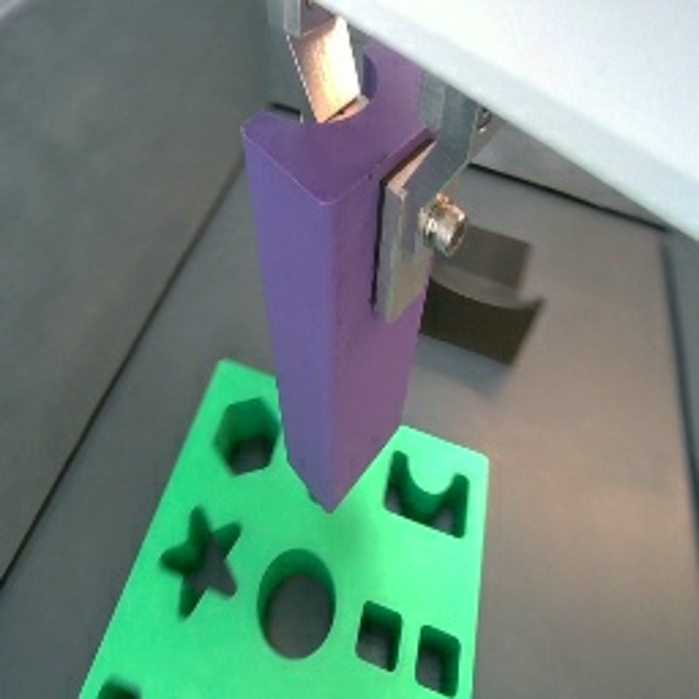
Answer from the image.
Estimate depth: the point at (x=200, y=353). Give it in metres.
0.426 m

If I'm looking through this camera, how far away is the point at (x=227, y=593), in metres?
0.325 m

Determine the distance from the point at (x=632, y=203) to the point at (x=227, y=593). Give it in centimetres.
57.5 cm

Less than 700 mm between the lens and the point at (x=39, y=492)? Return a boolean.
true

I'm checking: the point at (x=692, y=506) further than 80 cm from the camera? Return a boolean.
false

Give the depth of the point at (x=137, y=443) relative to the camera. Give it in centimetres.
38.0 cm

